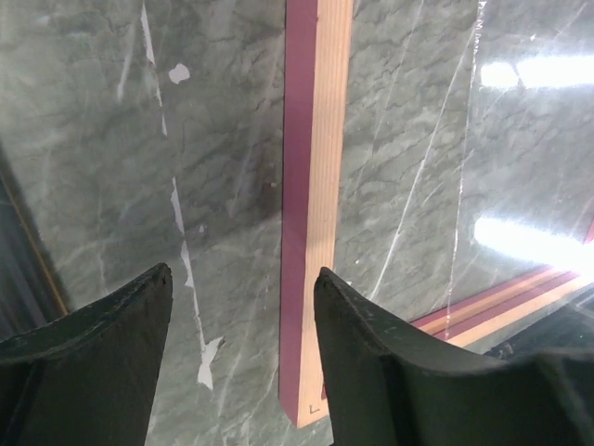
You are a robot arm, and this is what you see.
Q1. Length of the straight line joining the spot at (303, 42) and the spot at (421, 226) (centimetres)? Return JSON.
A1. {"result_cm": 13.9}

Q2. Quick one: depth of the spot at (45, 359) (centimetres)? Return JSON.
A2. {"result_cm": 5.9}

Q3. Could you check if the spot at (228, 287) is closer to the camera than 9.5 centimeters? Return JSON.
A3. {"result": false}

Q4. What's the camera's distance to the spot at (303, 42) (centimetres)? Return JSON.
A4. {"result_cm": 14.4}

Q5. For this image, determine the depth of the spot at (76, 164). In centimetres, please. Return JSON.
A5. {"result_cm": 12.8}

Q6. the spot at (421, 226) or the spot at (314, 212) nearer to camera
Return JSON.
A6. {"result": "spot at (314, 212)"}

